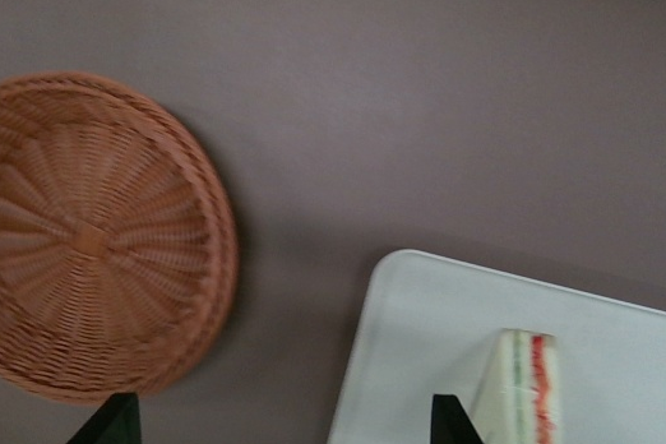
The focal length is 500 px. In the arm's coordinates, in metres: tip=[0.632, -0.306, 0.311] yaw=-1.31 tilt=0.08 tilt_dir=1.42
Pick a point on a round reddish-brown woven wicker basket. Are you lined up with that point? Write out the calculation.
Round reddish-brown woven wicker basket: at (77, 235)
Going straight down, the gripper lands at: (335, 254)
Gap right in the picture ~ -0.241 m
Gap up in the picture ~ 0.022 m
Picture right, in the arm's axes = (cos(yaw), sin(yaw)) = (cos(-1.31), sin(-1.31)) = (0.258, -0.966)
Picture up, in the arm's axes = (-sin(yaw), cos(yaw)) = (0.966, 0.258)
Move = gap right * picture right + gap up * picture up = -0.241 * (0.258, -0.966) + 0.022 * (0.966, 0.258) = (-0.041, 0.238) m
Goal = tip + move = (0.632, -0.306) + (-0.041, 0.238) = (0.591, -0.068) m
Length of the move = sqrt((-0.041)**2 + 0.238**2) = 0.242 m
Lined up (within 0.02 m)? 0.242 >= 0.02, so no
